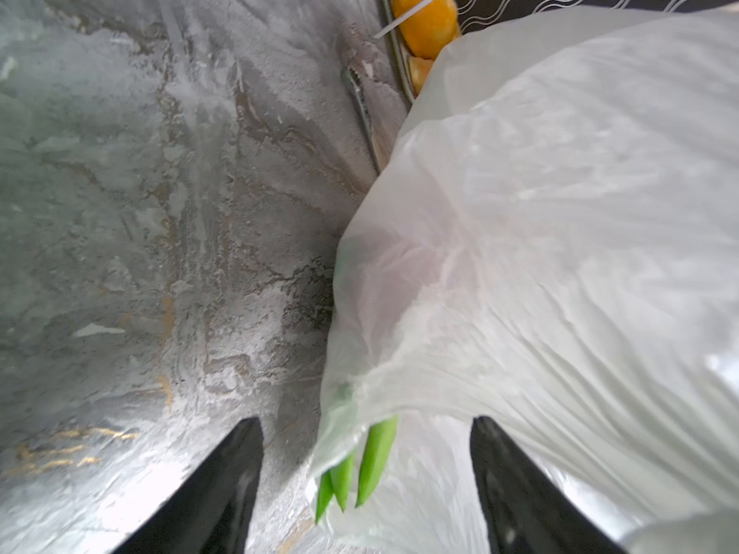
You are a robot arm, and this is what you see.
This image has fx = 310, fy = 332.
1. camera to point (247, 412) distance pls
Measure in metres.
Somewhere near 0.170 m.
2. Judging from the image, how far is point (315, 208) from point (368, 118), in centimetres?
Roughly 13.4 cm in a straight line.
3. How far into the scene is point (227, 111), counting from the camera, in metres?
It's 0.181 m away.
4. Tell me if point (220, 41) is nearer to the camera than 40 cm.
Yes
